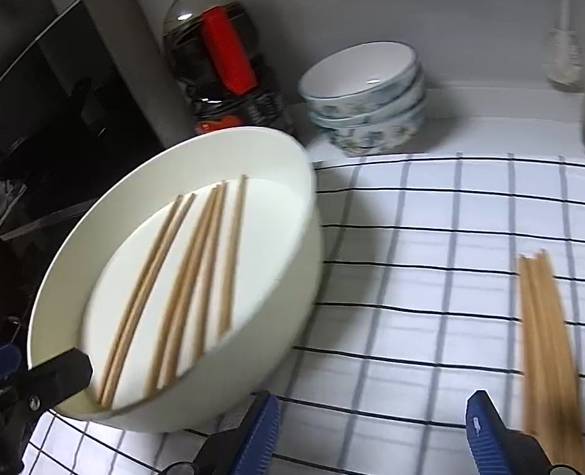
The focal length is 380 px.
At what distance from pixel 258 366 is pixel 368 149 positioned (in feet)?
0.755

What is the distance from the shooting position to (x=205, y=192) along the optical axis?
40.8cm

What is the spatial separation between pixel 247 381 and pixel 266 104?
283 mm

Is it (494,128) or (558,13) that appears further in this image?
(494,128)

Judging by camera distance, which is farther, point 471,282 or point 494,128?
point 494,128

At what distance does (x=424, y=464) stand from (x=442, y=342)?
82 millimetres

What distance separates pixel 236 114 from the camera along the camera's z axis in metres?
0.382

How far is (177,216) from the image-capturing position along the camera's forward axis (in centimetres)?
39.7

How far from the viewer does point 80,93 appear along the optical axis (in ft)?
1.408

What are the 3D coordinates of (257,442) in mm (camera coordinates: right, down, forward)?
(-11, 54, 92)

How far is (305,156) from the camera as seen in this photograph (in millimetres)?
277

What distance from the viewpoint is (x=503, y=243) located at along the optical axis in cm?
26.1

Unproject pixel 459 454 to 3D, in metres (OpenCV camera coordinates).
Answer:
(0.091, 0.121, 0.174)

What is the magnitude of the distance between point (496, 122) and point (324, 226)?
0.238m

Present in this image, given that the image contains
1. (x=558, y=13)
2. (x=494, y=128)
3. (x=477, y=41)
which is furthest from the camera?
(x=494, y=128)

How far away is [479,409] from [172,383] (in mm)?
151

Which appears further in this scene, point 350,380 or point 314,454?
point 350,380

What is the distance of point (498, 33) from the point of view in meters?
0.323

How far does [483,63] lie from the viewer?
0.355m

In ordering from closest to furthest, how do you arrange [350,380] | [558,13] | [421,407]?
[421,407] < [350,380] < [558,13]

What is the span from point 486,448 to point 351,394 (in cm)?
15.2

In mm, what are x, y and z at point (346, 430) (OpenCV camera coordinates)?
(30, 117, 210)

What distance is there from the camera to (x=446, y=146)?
14.63 inches
